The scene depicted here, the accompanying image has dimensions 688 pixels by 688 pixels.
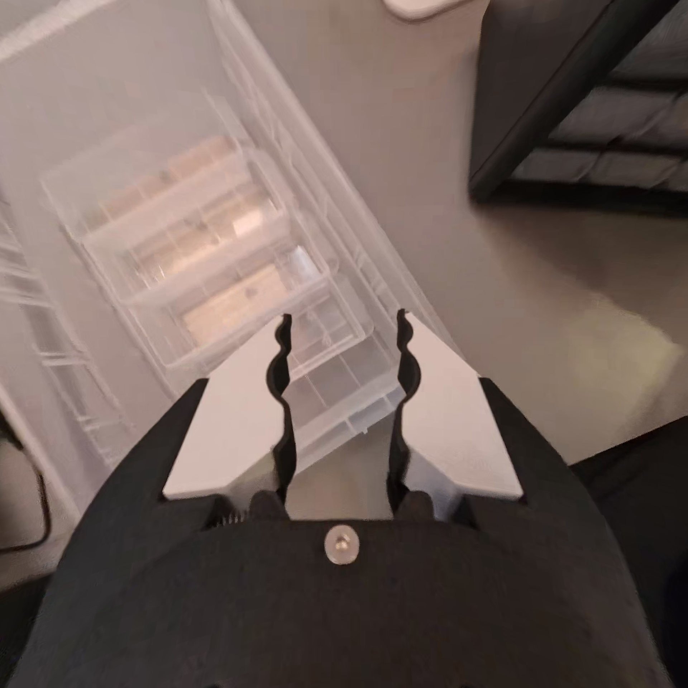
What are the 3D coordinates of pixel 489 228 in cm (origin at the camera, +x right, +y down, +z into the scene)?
(13.2, -10.5, 26.3)

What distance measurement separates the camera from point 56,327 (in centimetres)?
19.3

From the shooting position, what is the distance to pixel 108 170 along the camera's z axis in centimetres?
25.2

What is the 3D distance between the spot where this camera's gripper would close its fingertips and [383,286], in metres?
0.048

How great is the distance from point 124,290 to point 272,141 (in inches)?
6.33

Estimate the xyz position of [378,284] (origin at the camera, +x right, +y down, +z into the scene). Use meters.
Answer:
(0.023, -0.039, 0.191)

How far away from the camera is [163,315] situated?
240mm

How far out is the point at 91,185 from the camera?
25.2 centimetres

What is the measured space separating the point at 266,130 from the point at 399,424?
250 mm

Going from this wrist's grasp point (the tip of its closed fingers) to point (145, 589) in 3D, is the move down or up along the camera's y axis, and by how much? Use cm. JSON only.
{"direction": "down", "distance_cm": 5.3}

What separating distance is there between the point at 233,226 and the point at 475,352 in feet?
0.794

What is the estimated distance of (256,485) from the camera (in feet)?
0.218

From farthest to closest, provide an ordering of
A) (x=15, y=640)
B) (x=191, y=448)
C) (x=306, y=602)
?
1. (x=15, y=640)
2. (x=191, y=448)
3. (x=306, y=602)

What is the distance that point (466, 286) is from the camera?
0.856 feet

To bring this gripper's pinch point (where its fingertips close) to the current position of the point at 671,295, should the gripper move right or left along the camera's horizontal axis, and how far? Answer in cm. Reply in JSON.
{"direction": "right", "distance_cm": 30.1}

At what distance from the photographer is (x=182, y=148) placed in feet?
0.836

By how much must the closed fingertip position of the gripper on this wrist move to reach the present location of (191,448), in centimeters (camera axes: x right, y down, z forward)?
(-3.7, 4.1, -8.2)

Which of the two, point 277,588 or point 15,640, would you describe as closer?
point 277,588

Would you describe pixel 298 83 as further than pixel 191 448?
Yes

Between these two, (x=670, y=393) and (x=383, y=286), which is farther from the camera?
(x=670, y=393)

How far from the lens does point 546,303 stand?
10.32 inches

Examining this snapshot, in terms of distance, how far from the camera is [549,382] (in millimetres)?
260

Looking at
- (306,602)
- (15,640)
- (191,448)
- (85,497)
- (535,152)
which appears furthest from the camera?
(15,640)

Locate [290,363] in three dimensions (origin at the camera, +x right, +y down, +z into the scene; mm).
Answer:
(-47, 17, 253)

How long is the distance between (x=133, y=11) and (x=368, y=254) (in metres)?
0.195

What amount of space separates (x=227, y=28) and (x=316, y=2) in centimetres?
16.4

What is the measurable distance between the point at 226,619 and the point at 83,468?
177 mm
